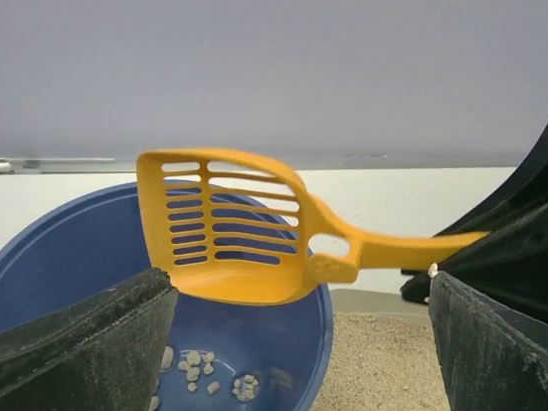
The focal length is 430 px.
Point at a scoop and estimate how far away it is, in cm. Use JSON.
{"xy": [232, 254], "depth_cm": 29.1}
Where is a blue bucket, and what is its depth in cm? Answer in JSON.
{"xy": [77, 253], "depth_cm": 35.9}
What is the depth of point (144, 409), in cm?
12.6
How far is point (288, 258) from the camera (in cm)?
26.9
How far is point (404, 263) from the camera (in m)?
0.251
